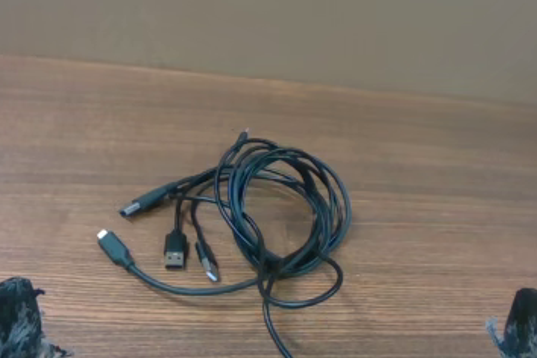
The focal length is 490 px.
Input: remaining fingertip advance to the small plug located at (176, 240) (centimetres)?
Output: 20.5 cm
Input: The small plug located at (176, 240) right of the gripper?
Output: no
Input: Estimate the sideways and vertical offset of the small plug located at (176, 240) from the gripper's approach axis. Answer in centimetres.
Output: left 7.2 cm / down 14.5 cm
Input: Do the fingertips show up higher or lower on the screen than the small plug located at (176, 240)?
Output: lower
